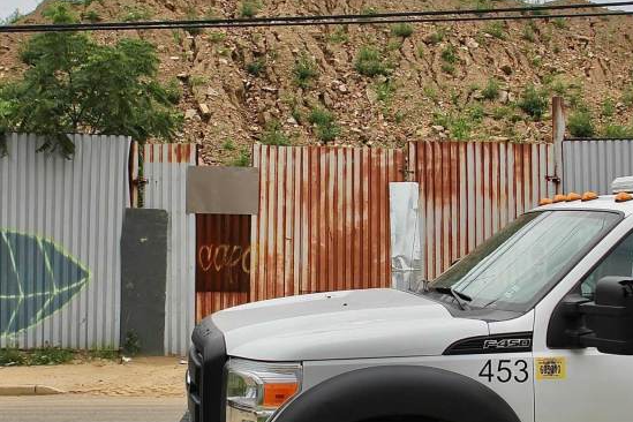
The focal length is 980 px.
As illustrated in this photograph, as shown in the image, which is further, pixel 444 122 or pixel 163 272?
pixel 444 122

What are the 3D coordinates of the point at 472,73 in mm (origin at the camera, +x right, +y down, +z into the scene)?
(6021, -5323, 39153)

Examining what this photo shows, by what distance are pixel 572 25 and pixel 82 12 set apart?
71.4 ft

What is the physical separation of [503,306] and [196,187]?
992 cm

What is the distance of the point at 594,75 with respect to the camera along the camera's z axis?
40.9 metres

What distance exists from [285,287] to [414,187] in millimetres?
2379

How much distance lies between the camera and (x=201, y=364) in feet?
14.9

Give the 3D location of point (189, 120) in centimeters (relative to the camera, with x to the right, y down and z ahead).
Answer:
(-422, -299, 3272)

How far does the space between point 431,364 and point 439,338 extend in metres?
0.13

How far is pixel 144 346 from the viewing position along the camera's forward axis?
13938 millimetres

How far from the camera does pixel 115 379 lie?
12.4m

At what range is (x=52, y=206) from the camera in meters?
14.1

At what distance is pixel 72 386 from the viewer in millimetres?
11820

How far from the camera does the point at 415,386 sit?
4.15 m

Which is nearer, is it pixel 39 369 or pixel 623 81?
pixel 39 369

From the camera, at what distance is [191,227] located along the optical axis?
14.2 metres

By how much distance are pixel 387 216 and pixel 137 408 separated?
211 inches

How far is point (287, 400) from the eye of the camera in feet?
13.7

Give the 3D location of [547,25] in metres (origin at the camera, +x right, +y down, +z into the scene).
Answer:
(10.26, -8.22, 45.36)

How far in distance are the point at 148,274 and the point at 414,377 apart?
33.6 feet

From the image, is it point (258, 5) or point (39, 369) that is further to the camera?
point (258, 5)

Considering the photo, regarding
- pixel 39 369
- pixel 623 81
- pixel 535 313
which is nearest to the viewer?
pixel 535 313

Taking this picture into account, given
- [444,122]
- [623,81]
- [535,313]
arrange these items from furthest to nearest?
[623,81]
[444,122]
[535,313]
